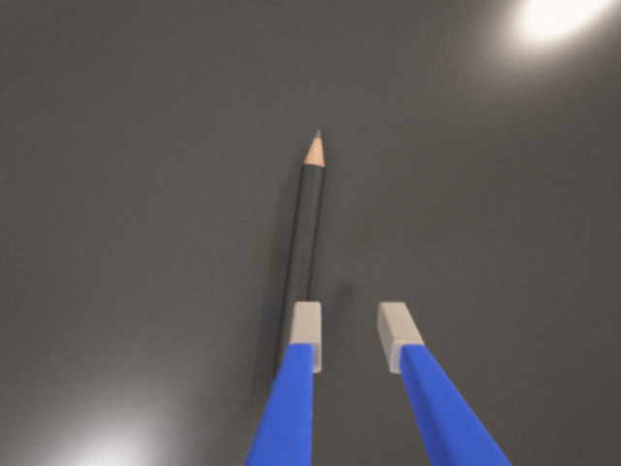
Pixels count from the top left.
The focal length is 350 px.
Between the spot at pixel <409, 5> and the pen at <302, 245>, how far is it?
I get 12.1 cm.
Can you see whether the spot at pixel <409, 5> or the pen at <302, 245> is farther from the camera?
The spot at pixel <409, 5> is deeper.
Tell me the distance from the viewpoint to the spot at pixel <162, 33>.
Estimated at 14.7 cm.
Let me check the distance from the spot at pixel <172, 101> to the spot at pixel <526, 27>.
That's roughly 16.6 cm.
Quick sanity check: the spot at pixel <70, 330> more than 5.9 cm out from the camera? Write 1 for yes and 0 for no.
1
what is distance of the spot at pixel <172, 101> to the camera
The camera is 14.6 cm from the spot at pixel <172, 101>.
